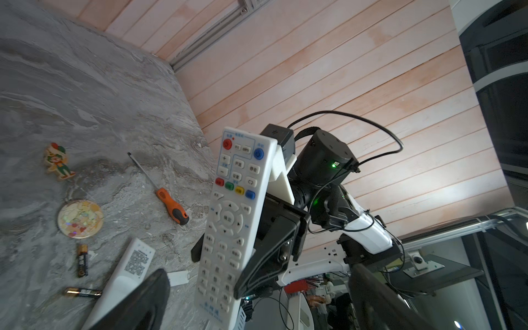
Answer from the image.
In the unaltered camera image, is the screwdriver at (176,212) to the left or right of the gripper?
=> left
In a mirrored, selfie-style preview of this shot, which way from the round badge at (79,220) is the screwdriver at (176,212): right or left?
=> left
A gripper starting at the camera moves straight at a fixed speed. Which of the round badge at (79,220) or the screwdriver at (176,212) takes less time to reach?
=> the round badge
